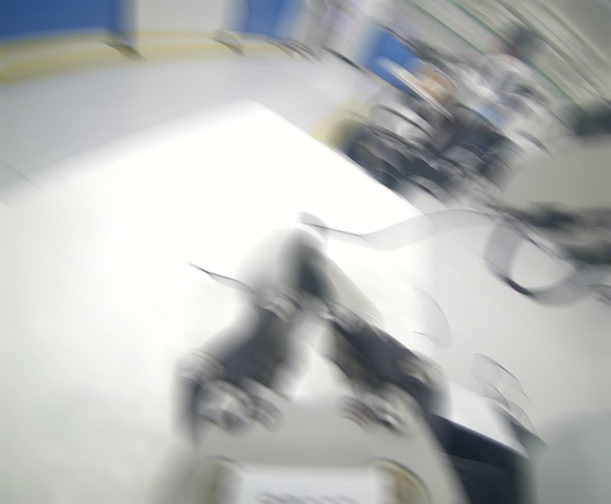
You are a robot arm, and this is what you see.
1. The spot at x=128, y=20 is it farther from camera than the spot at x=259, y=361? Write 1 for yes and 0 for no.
1
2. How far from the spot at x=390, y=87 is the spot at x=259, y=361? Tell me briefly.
Around 6.08 meters, point to point.
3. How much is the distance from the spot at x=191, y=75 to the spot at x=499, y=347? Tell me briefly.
Roughly 3.30 meters in a straight line.
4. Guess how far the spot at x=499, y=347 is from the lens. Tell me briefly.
Maybe 1.65 meters.
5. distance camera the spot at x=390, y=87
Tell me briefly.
Looks like 4.71 meters.
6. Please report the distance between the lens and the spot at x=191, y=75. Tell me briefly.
The spot at x=191, y=75 sits about 1.83 meters away.
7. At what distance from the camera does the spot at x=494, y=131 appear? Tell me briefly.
Looks like 1.01 meters.
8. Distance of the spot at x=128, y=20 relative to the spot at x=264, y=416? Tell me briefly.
About 2.70 meters.
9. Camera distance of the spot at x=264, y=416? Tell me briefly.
Roughly 0.06 meters.
